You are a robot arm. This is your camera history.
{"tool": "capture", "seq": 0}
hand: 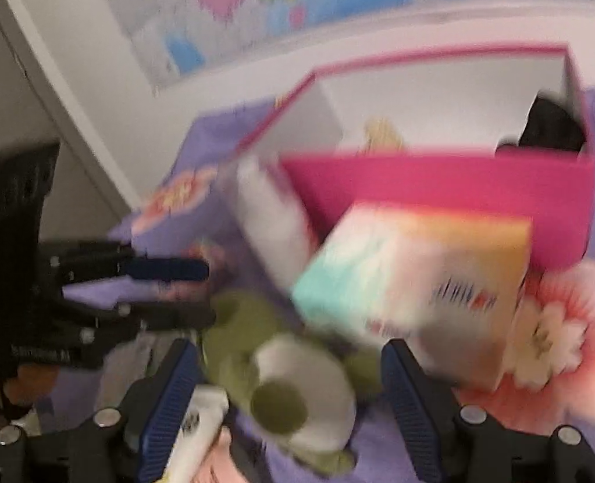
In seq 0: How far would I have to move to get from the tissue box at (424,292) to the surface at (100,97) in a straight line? About 1214 mm
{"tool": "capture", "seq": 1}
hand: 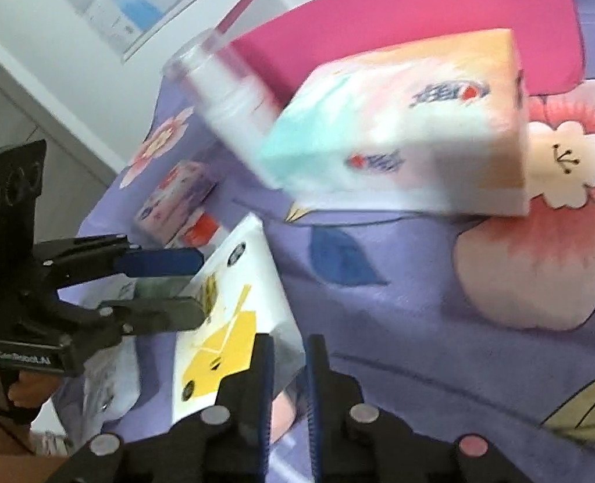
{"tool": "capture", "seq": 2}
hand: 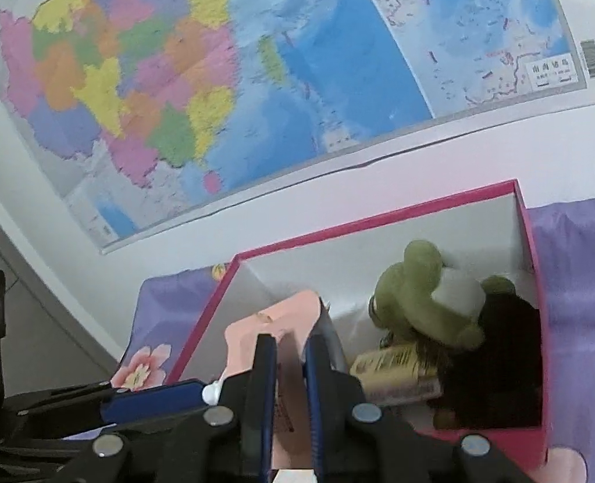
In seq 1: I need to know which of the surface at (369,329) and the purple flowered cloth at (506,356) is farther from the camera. The surface at (369,329)
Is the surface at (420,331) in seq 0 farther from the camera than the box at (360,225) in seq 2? No
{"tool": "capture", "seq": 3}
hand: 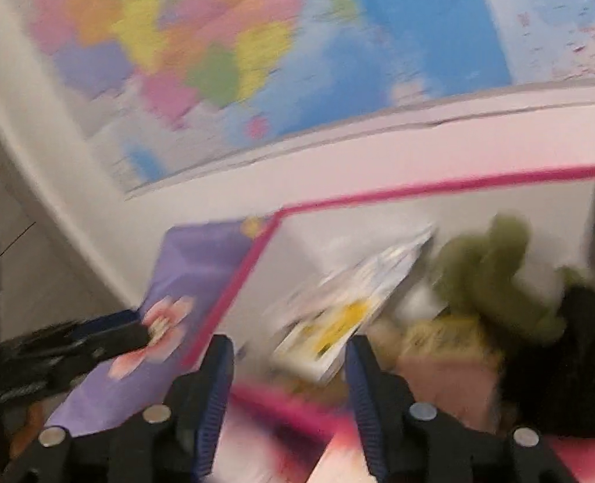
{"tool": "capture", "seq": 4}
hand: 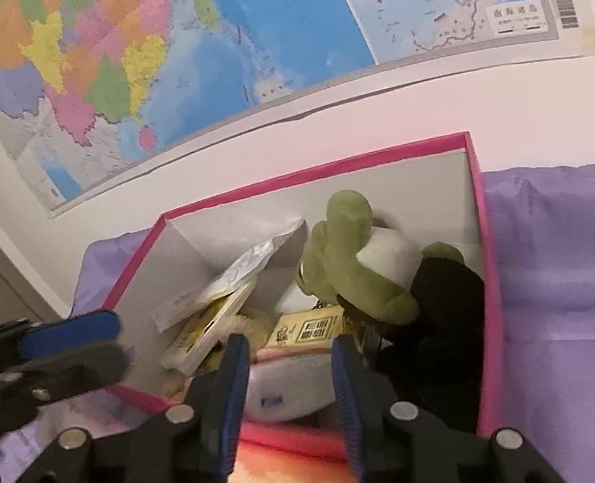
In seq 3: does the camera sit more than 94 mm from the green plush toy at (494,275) Yes
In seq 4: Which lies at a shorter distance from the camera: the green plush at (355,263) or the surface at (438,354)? The surface at (438,354)
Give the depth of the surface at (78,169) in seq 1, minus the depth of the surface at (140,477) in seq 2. 1196 mm
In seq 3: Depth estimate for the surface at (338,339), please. About 245 mm
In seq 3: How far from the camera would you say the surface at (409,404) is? About 82 mm
